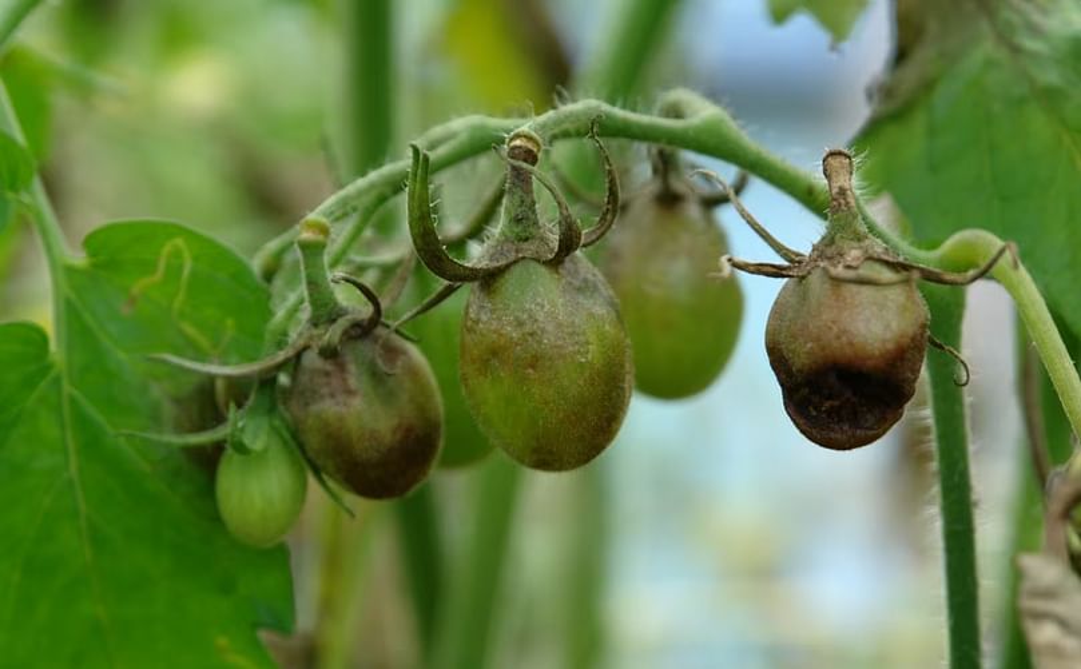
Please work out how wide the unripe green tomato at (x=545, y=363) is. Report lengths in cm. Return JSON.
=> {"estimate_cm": 2.3}
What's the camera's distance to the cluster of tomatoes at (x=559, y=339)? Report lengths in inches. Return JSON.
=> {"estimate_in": 13.6}
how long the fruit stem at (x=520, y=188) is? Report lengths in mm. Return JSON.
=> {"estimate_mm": 15}
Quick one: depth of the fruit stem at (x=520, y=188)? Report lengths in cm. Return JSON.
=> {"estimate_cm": 35.1}
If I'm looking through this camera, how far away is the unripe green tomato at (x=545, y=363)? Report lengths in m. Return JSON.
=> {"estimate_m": 0.346}
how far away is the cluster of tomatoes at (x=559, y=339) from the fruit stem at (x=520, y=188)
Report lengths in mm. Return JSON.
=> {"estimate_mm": 22}
